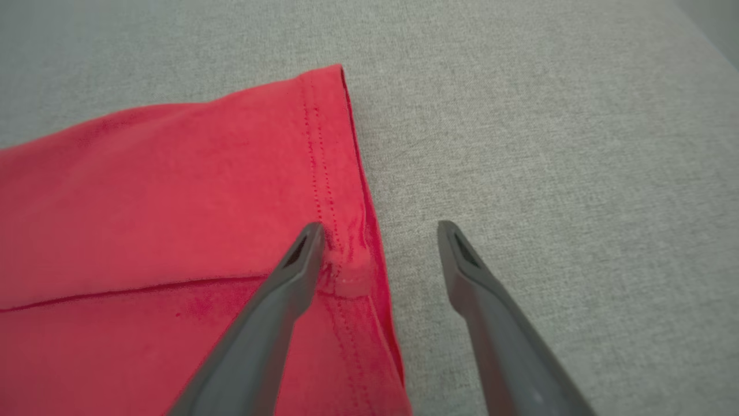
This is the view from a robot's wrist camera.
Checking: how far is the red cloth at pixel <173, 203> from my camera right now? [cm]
11.5 cm.

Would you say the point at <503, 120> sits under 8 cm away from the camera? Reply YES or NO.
NO.

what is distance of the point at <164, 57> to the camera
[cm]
16.9 cm.

